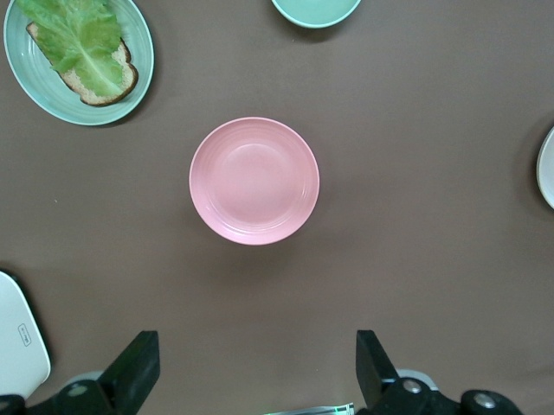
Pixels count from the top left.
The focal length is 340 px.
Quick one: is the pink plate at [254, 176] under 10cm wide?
no
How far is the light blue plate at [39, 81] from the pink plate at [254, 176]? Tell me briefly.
Close to 33.8cm.
